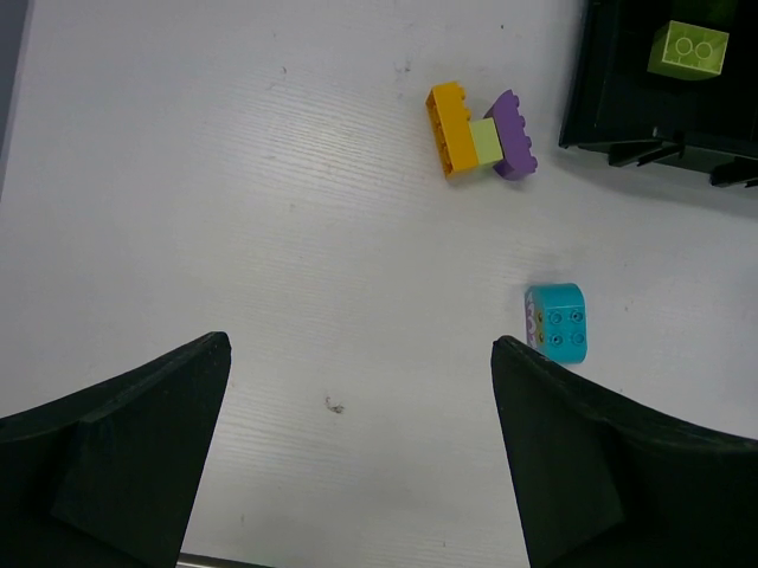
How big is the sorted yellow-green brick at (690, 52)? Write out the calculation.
Actual size: about 5.4 cm
Opposite edges: (654, 44), (724, 60)
Apparent size = sqrt((724 - 654)^2 + (60 - 44)^2) = 72 px
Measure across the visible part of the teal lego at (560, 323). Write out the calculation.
Actual size: about 4.2 cm
Opposite edges: (527, 325), (585, 323)
Apparent size = sqrt((585 - 527)^2 + (325 - 323)^2) = 58 px
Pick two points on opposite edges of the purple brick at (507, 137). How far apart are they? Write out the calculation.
Actual size: about 5.9 cm
Opposite edges: (497, 101), (519, 179)
Apparent size = sqrt((519 - 497)^2 + (179 - 101)^2) = 81 px
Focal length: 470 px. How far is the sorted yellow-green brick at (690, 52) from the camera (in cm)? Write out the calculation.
Depth = focal length * actual size / apparent size = 470 * 5.4 / 72 = 35.2 cm
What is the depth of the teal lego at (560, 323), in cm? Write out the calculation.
Depth = focal length * actual size / apparent size = 470 * 4.2 / 58 = 34.0 cm
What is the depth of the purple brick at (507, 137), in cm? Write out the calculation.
Depth = focal length * actual size / apparent size = 470 * 5.9 / 81 = 34.2 cm
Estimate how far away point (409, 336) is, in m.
0.370
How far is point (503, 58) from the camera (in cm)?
36.6
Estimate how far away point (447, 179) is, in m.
0.367
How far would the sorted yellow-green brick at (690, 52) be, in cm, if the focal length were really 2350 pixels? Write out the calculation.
Depth = focal length * actual size / apparent size = 2350 * 5.4 / 72 = 176.2 cm
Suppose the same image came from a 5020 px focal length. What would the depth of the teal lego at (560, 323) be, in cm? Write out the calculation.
Depth = focal length * actual size / apparent size = 5020 * 4.2 / 58 = 363.5 cm
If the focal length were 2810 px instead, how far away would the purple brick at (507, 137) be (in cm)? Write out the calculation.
Depth = focal length * actual size / apparent size = 2810 * 5.9 / 81 = 204.7 cm
